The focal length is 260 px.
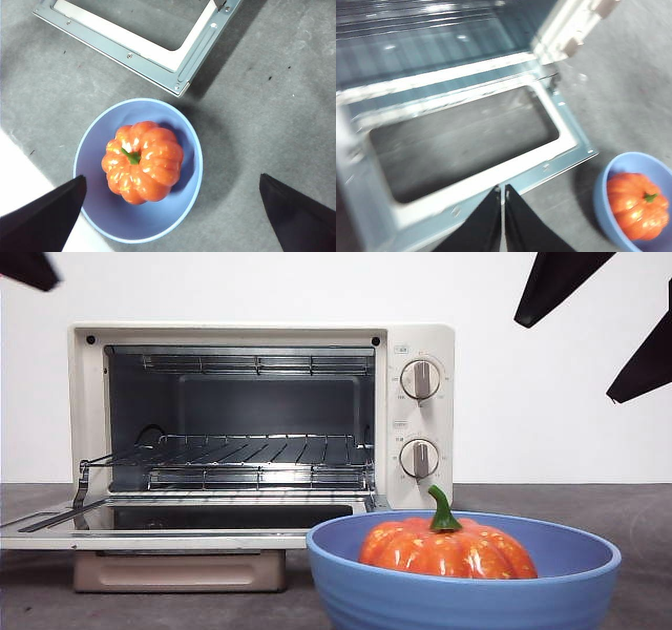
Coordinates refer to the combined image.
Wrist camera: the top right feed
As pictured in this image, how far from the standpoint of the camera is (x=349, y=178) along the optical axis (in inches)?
9.80

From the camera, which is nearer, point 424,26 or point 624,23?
point 424,26

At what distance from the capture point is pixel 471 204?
276 millimetres

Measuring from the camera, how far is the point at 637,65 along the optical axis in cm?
54.6

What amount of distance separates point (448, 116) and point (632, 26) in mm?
496

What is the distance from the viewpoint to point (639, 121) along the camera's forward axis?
47.1 centimetres

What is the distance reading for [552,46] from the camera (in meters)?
0.38

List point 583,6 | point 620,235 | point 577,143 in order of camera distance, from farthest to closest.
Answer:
point 577,143
point 583,6
point 620,235

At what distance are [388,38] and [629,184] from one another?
360mm

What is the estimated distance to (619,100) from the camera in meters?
0.48

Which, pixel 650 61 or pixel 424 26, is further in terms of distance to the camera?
pixel 650 61

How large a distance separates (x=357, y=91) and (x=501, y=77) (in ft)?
0.58

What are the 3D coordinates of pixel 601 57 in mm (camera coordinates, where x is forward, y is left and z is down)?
(520, -191, -133)

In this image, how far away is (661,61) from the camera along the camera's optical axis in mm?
582

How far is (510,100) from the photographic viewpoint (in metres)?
0.40

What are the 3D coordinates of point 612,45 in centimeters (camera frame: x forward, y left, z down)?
(55.0, -22.4, -16.6)

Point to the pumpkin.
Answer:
[637,206]

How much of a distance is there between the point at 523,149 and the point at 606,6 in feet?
0.67
